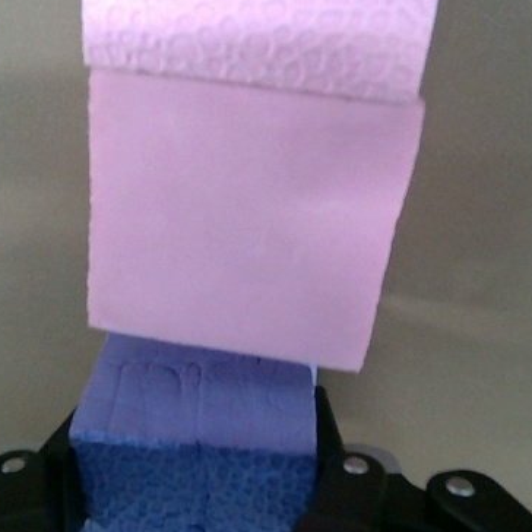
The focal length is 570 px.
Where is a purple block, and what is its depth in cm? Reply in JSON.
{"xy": [196, 439], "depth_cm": 12.0}
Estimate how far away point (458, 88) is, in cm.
15.3
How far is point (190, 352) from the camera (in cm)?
14.0
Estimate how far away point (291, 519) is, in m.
0.124
